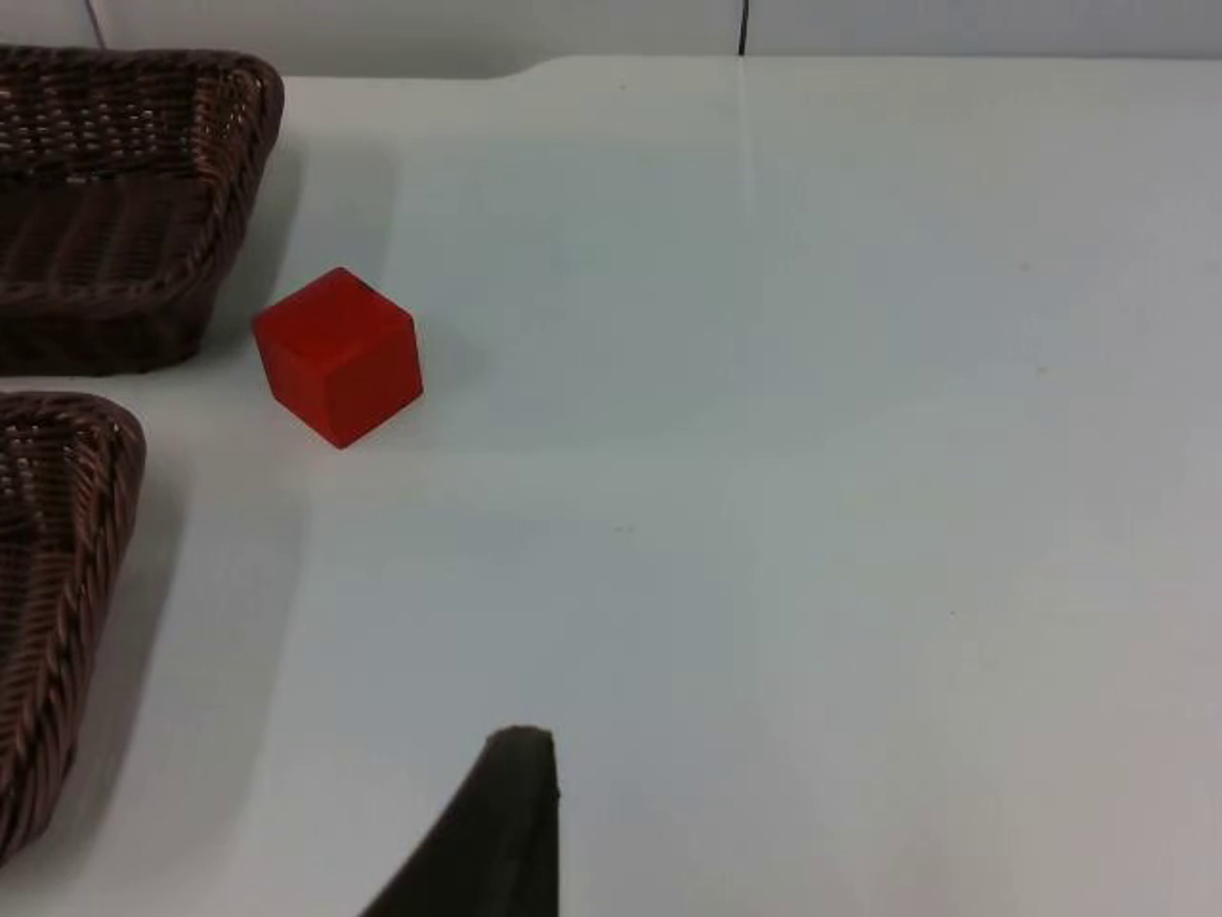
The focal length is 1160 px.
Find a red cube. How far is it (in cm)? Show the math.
Pixel: (340, 356)
Edges: (303, 288), (381, 424)
Size in pixels = √((381 − 303)² + (424 − 288)²) = 157 px
Real size ≈ 6.7 cm
Depth = focal length × real size / size in pixels = 1160 × 6.7 / 157 = 49.5 cm
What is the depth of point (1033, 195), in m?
0.636
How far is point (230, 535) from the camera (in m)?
0.484
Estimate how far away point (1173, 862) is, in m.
0.396
